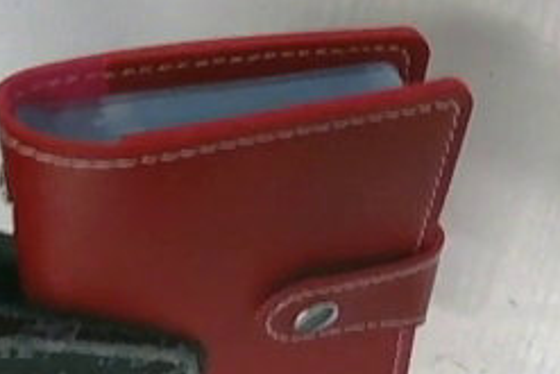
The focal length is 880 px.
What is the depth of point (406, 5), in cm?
23.8
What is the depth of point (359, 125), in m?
0.15
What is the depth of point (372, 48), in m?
0.16
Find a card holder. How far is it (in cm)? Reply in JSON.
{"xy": [234, 196], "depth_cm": 14.7}
